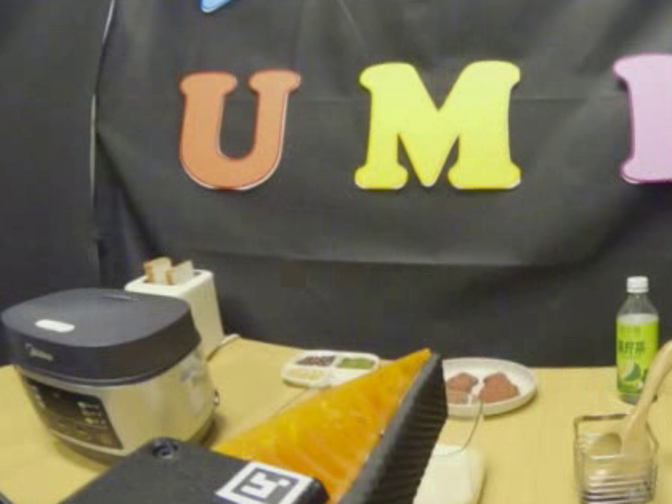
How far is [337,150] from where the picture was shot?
1.13 meters

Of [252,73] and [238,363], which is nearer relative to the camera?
[238,363]

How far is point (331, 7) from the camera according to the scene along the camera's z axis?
1.09 m

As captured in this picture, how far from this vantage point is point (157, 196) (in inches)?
46.41

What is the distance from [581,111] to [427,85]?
1.134ft

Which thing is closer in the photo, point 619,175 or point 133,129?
point 619,175

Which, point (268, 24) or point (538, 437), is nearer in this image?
point (538, 437)

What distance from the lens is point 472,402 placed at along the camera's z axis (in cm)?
73.3

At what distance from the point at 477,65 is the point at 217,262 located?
774mm

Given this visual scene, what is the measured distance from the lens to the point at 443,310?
109.9 centimetres

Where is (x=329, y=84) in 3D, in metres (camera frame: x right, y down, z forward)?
(-0.031, -0.413, 1.113)

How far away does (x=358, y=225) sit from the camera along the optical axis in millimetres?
1132

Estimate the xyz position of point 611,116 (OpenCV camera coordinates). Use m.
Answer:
(0.551, -0.310, 0.902)

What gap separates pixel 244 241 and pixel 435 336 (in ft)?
1.57

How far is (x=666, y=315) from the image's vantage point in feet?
2.94

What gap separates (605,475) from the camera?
399mm

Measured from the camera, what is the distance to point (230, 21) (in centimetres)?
112.3

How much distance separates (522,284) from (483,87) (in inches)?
19.23

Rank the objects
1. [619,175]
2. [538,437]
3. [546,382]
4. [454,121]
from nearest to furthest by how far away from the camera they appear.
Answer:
[538,437]
[546,382]
[619,175]
[454,121]

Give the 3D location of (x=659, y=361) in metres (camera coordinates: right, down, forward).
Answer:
(0.308, 0.141, 0.438)

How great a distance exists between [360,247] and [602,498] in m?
0.81

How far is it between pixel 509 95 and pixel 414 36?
27.1 centimetres

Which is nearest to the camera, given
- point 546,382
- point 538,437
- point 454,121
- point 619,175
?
point 538,437
